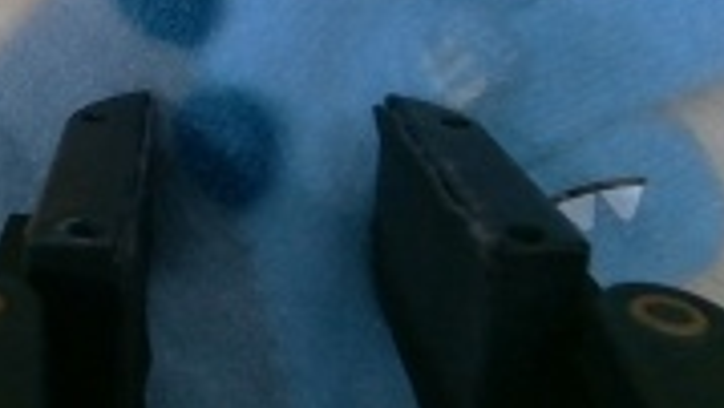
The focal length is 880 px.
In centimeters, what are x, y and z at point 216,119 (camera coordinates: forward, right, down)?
(9.8, -1.6, -0.9)

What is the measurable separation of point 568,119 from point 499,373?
0.164ft

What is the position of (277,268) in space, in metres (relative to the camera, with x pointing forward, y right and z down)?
(0.088, -0.009, 0.006)

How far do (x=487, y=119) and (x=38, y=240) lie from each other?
59 mm

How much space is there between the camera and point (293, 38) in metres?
0.10

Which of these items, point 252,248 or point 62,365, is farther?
point 252,248

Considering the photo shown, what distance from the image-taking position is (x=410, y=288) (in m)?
0.08

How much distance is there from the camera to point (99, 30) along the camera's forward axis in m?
0.09

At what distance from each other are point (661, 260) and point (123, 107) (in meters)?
0.07

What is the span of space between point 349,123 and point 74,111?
0.095ft

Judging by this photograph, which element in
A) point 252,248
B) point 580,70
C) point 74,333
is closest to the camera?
point 74,333

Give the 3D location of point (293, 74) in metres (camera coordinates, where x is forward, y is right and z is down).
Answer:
(0.100, -0.008, -0.015)

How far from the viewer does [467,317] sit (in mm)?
73

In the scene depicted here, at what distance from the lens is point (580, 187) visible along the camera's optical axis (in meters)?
0.11

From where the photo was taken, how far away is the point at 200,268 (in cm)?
9.3

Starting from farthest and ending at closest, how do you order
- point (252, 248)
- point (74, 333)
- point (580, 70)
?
point (580, 70), point (252, 248), point (74, 333)

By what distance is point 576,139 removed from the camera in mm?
115

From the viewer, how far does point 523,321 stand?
7.2cm

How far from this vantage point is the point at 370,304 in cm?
9.0

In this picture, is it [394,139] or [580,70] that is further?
[580,70]
